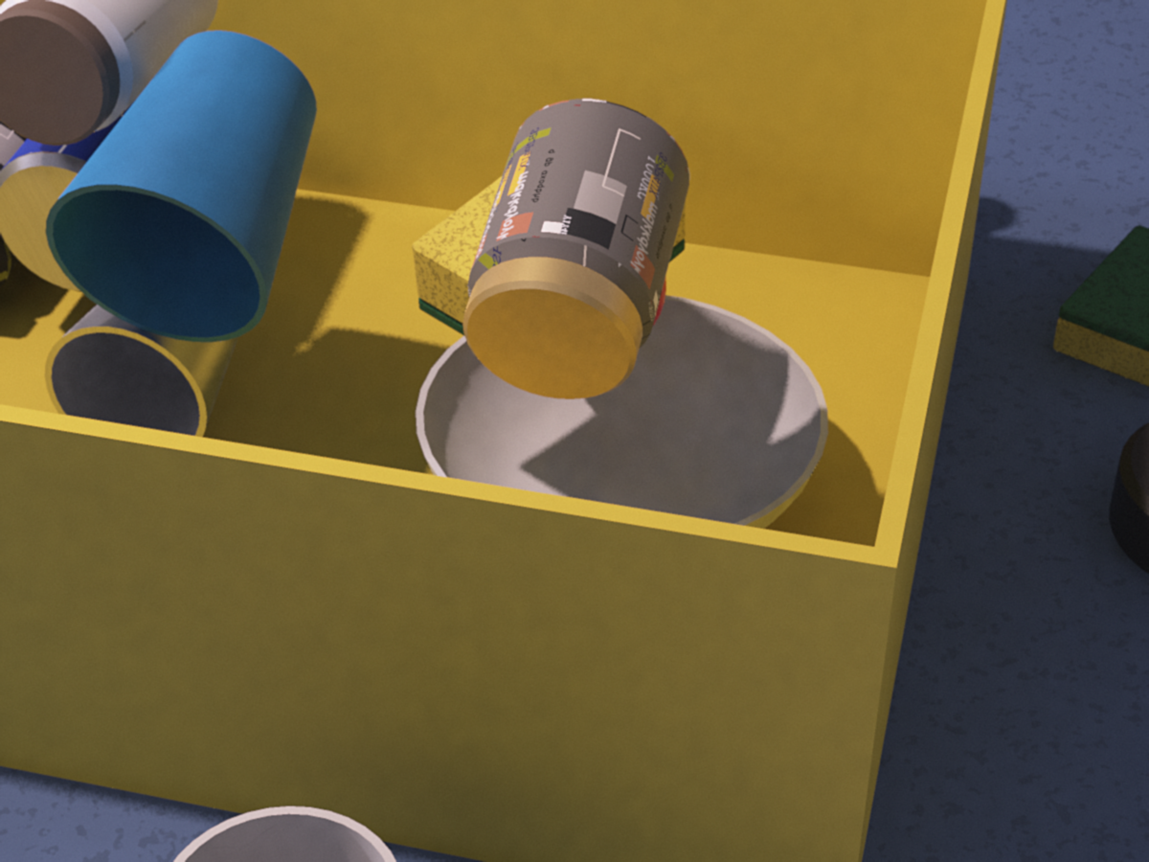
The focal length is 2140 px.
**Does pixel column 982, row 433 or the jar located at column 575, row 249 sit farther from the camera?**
pixel column 982, row 433

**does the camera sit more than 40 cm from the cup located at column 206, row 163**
yes

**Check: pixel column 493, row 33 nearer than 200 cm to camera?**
yes

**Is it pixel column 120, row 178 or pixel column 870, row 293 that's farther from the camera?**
pixel column 870, row 293

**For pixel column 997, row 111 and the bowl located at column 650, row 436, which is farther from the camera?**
pixel column 997, row 111

